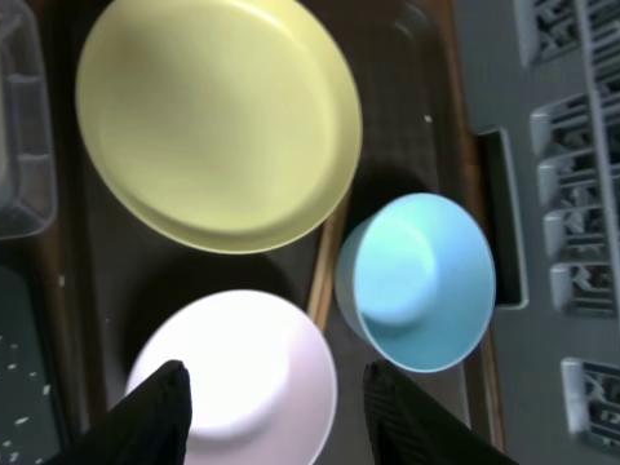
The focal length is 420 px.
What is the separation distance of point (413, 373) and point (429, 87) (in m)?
0.236

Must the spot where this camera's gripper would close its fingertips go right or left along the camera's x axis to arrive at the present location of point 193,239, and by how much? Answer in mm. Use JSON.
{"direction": "left", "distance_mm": 63}

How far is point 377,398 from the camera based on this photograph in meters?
0.078

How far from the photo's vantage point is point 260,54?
0.952 ft

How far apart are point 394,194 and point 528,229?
0.109 meters

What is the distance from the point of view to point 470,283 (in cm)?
31.8

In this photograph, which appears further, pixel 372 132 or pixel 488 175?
pixel 488 175

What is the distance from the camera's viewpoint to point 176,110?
26.5cm

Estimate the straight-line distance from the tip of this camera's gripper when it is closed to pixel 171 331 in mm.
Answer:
142

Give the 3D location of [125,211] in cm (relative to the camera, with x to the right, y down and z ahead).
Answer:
(-11.2, -1.3, 24.7)

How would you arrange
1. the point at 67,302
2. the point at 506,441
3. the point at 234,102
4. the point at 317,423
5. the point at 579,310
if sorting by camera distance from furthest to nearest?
the point at 506,441
the point at 579,310
the point at 234,102
the point at 317,423
the point at 67,302

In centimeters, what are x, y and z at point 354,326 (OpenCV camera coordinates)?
(2.8, 6.1, 27.6)

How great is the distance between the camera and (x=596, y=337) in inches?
12.11

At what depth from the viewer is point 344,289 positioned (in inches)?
11.04

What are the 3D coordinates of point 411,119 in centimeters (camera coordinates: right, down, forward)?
(8.2, -9.3, 35.2)

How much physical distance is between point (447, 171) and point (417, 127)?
46 mm

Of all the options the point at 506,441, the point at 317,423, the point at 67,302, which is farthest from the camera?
the point at 506,441

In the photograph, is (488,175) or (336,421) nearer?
(336,421)

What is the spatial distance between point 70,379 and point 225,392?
0.303 feet

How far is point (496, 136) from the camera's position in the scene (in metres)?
0.362

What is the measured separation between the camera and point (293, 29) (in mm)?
290

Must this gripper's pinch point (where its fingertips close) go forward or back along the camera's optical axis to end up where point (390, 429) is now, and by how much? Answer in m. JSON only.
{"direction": "back", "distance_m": 0.027}

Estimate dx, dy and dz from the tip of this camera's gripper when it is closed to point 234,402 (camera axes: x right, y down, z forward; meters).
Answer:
(-0.040, 0.076, 0.172)

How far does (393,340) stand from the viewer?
310 millimetres

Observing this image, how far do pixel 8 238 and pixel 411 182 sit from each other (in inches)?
11.17

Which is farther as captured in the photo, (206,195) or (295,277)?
(295,277)

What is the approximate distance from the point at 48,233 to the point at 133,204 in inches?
1.96
